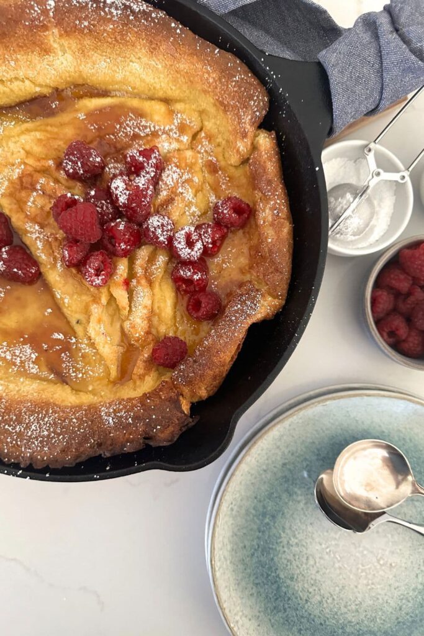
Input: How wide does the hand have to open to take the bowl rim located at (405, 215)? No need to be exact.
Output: That'd be about 0.08 m.
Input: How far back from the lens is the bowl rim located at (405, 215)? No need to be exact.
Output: Depth: 0.43 m.
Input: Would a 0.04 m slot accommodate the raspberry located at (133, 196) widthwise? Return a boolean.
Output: true
